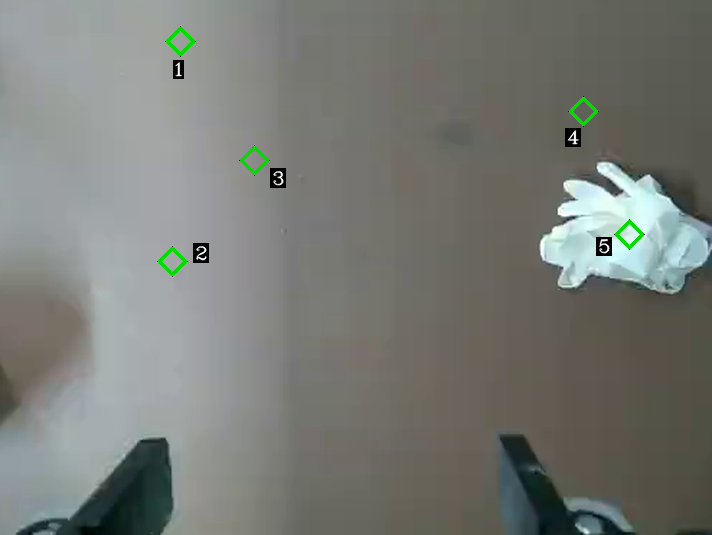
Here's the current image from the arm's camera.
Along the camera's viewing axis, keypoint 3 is 57.7 centimeters out.
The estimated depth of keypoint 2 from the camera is 59.8 centimeters.
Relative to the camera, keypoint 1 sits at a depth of 56.4 centimeters.
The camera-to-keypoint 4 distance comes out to 54.8 centimeters.
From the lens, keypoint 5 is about 53.4 centimeters away.
